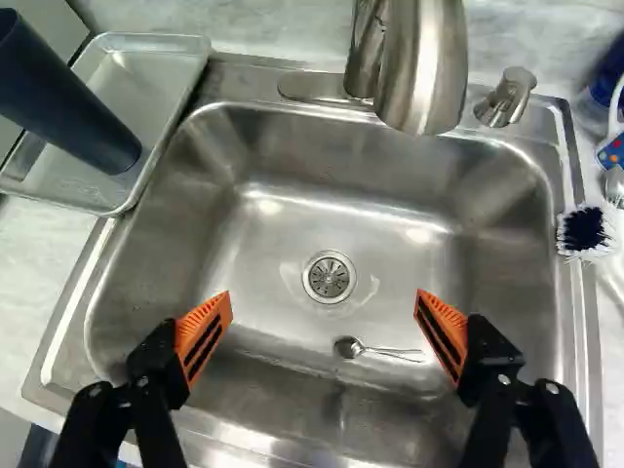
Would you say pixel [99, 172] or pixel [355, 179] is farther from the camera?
Pixel [355, 179] is deeper.
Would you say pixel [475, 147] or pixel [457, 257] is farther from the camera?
Pixel [457, 257] is deeper.
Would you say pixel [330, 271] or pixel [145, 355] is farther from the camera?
Pixel [330, 271] is deeper.
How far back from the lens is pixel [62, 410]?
9.7 inches, roughly.
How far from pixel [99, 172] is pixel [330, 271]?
They're about 16.2 inches apart.
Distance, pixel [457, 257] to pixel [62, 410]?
Estimated: 24.3 inches.
